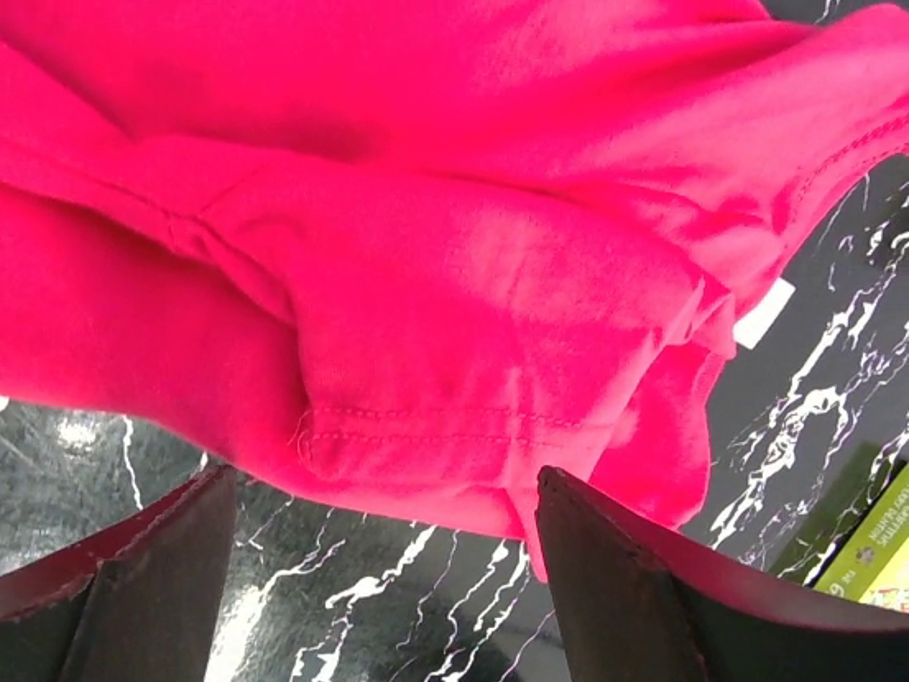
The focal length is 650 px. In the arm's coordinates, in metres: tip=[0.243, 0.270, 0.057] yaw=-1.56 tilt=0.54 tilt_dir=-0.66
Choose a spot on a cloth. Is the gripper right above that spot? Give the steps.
Cloth: pixel (406, 252)
Where the gripper would land: (375, 474)
Offset right in the picture: about 0.010 m
Offset up in the picture: about 0.050 m
Picture right, in the arm's axes = (cos(yaw), sin(yaw)) = (cos(-1.56), sin(-1.56)) = (0.011, -1.000)
Picture up, in the arm's axes = (-sin(yaw), cos(yaw)) = (1.000, 0.011)
Move = offset right * picture right + offset up * picture up = 0.010 * (0.011, -1.000) + 0.050 * (1.000, 0.011) = (0.050, -0.009) m
Target = tip + move = (0.243, 0.270) + (0.050, -0.009) = (0.293, 0.261) m
Distance to move = sqrt(0.050^2 + (-0.009)^2) = 0.051 m
Lined up (within 0.02 m)? 0.051 >= 0.02, so no
